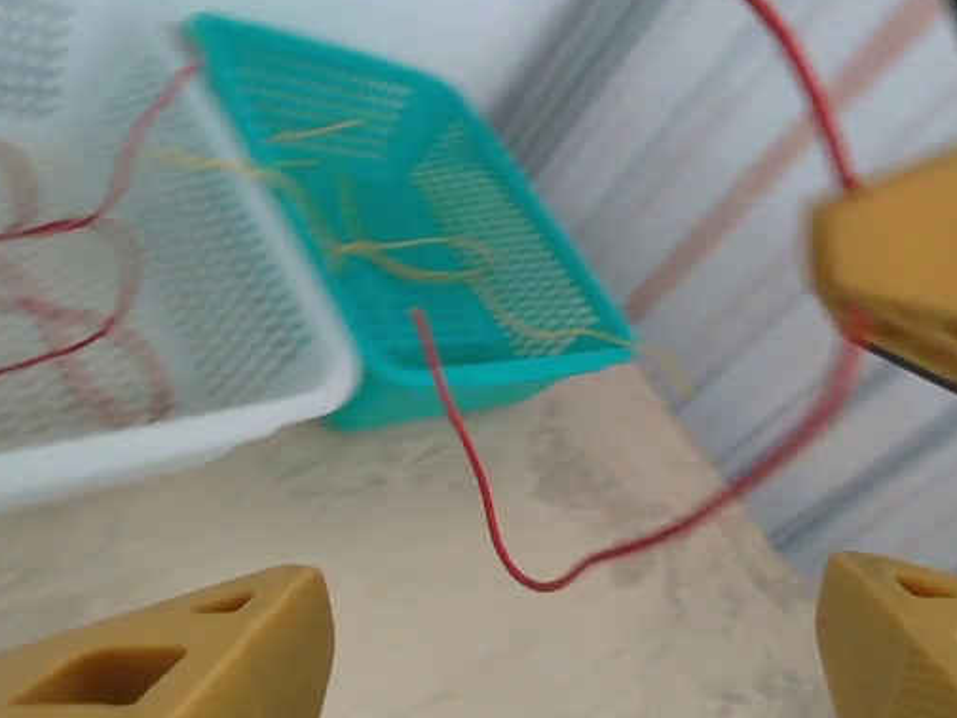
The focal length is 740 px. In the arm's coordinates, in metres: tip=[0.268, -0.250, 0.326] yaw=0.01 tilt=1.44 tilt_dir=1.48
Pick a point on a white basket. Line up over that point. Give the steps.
White basket: at (247, 335)
Spot straight below the gripper: below the picture
Gap right in the picture ≈ -0.051 m
Gap up in the picture ≈ 0.283 m
Picture right, in the arm's axes = (cos(yaw), sin(yaw)) = (cos(0.01), sin(0.01)) = (1.000, 0.010)
Picture up, in the arm's axes = (-sin(yaw), cos(yaw)) = (-0.010, 1.000)
Move = gap right × picture right + gap up × picture up = -0.051 × (1.000, 0.010) + 0.283 × (-0.010, 1.000) = (-0.054, 0.282) m
New position = tip + move = (0.268, -0.250) + (-0.054, 0.282) = (0.214, 0.032) m
Distance to move = √((-0.054)² + 0.282²) = 0.287 m
Lined up already (within 0.02 m)? 0.287 ≥ 0.02, so no
